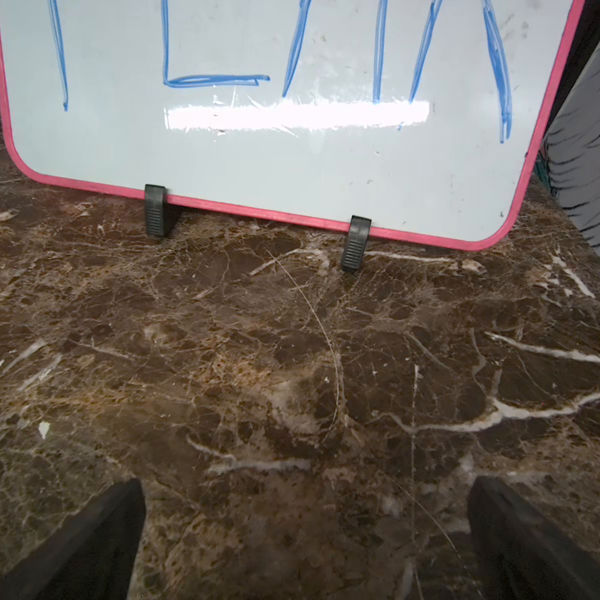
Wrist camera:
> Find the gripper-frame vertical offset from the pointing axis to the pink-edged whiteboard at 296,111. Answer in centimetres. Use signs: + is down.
-9.6
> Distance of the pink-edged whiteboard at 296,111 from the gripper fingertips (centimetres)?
19.5
